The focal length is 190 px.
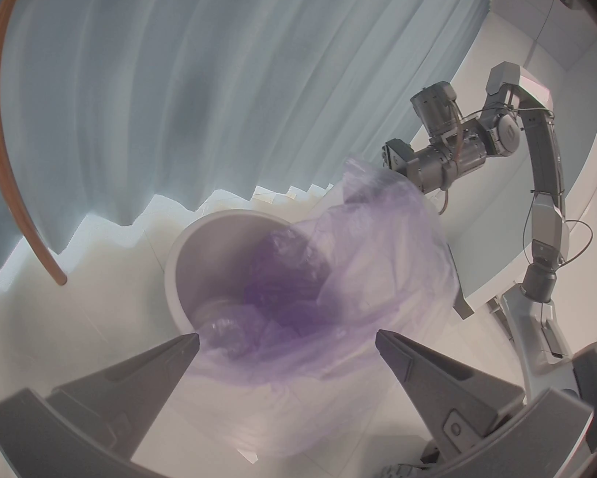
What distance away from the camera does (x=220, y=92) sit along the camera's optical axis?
0.306 metres

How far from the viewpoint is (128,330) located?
0.827ft

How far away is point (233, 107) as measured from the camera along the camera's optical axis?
42.9 cm

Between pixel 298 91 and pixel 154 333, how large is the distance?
26.72 inches

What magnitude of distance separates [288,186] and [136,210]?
1.920 feet

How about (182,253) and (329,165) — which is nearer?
(182,253)

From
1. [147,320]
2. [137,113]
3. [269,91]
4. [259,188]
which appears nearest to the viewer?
[137,113]

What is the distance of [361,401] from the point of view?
364 mm

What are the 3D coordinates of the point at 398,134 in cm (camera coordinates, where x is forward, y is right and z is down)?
(124.8, 76.8, -79.2)

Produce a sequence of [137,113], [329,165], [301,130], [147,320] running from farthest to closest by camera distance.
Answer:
1. [329,165]
2. [301,130]
3. [147,320]
4. [137,113]

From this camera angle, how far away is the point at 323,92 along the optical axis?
554 millimetres

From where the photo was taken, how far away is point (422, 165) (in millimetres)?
194

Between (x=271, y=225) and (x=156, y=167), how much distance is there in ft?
1.248

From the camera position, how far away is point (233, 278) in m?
0.348

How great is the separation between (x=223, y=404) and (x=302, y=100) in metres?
0.841

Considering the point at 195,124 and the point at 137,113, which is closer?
the point at 137,113

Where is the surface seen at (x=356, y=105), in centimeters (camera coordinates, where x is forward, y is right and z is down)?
(69.6, 25.4, -56.5)

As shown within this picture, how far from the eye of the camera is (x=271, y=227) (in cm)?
29.7

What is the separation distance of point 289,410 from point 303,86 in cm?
78.1

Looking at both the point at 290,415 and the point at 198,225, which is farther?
the point at 290,415

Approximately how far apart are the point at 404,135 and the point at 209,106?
5.370 feet

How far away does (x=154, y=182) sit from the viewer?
42.1 centimetres

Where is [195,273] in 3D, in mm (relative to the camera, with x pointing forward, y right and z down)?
(252, -151, 51)
